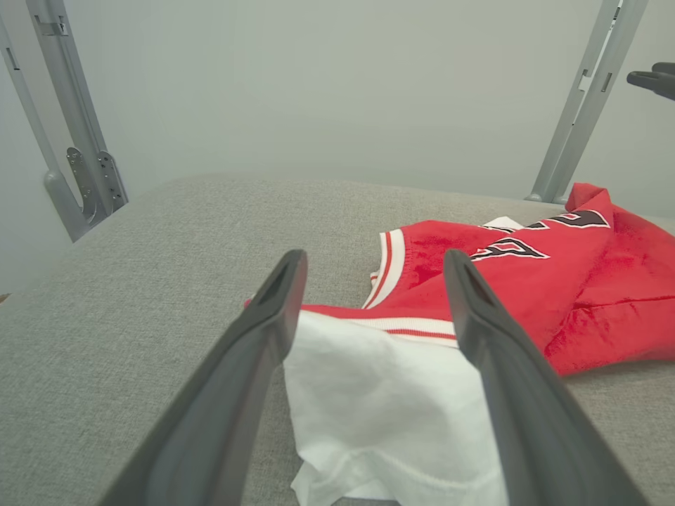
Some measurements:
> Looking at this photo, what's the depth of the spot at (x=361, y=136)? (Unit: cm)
71.4 cm.
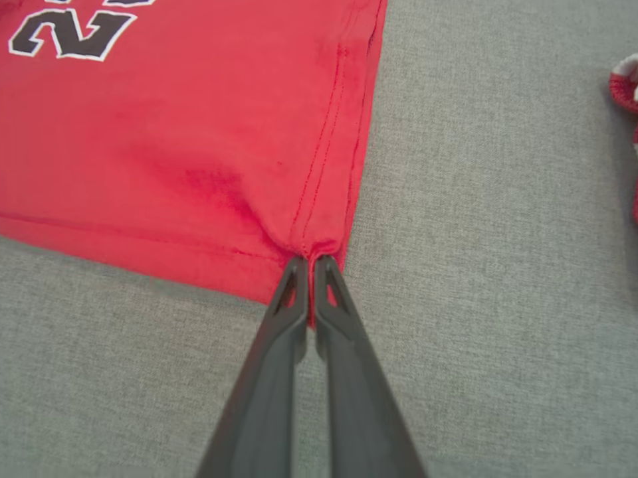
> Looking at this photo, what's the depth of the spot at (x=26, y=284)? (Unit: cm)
15.4 cm.
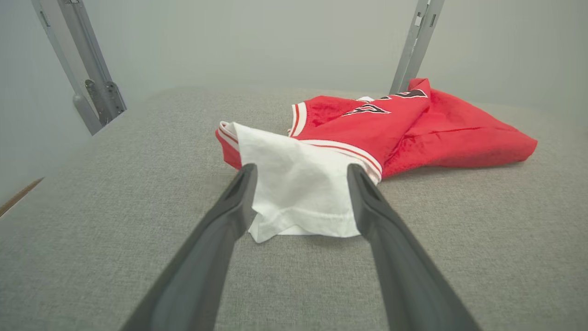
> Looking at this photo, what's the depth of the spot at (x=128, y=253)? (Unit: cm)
18.3 cm.
